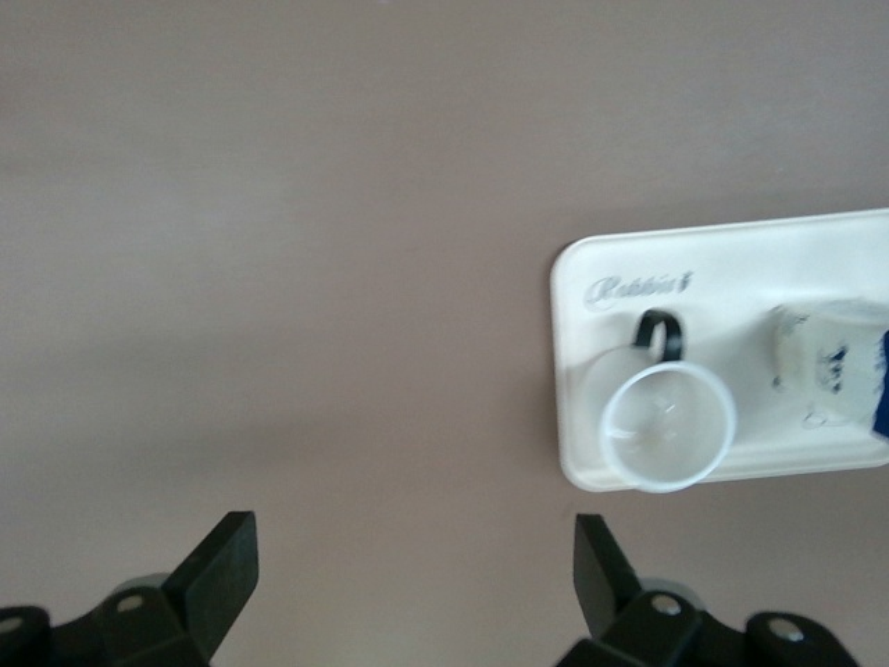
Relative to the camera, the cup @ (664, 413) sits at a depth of 46.7cm.
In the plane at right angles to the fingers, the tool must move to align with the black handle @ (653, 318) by 17.1cm right and 5.5cm up.
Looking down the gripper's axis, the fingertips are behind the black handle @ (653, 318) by 26.7cm.
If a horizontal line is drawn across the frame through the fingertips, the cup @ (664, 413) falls above it.
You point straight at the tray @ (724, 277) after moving 23.8cm right and 8.9cm up.
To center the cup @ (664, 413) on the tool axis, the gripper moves 19.8cm right and 2.9cm down.
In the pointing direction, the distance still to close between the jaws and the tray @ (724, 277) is 28.9cm.
